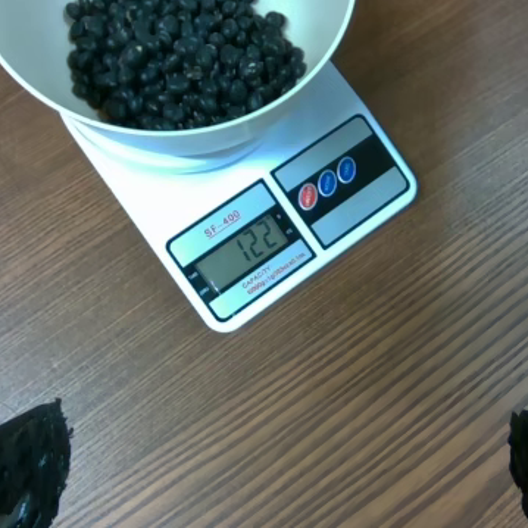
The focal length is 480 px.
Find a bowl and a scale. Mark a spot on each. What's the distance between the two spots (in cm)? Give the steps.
Bowl: pixel (21, 22), depth: about 21.8 cm
Scale: pixel (252, 212), depth: about 27.3 cm
Gap in the image plane: about 13.0 cm
Depth gap = 27.3 - 21.8 = 5.5 cm
Straight-line distance = sqrt(gap in the image plane^2 + depth gap^2) = sqrt(13.0^2 + 5.5^2) = 14.1 cm
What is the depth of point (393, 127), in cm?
31.2
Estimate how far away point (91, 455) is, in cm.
26.5
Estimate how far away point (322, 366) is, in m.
0.28
